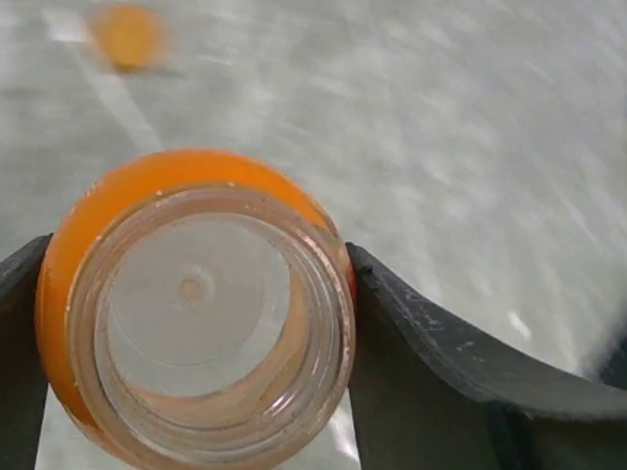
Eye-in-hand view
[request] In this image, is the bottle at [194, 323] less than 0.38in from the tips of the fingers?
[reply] nope
